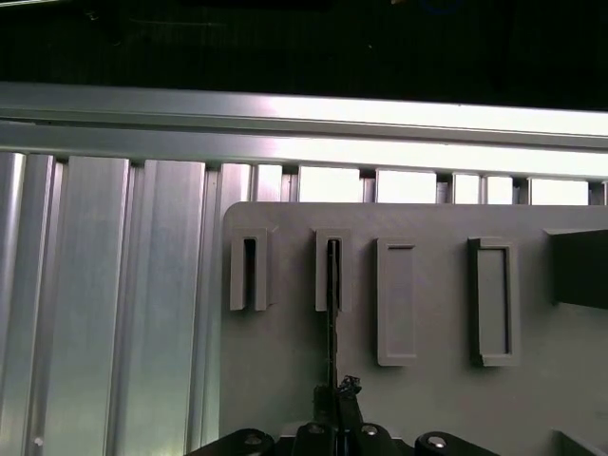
### Less than 30 centimeters from the camera: is that where the ram located at (332, 304) is?
yep

### Less than 10 centimeters from the camera: is that where the fixture located at (286, 381) is?
nope

### Less than 11 centimeters from the camera: is that where the spot at pixel (238, 94) is?
nope

### Less than 10 centimeters from the camera: is that where the spot at pixel (313, 325) is?
nope

### Less than 10 centimeters from the camera: is that where the spot at pixel (303, 183) is?
nope

### Less than 11 centimeters from the camera: is that where the spot at pixel (282, 149) is?
nope

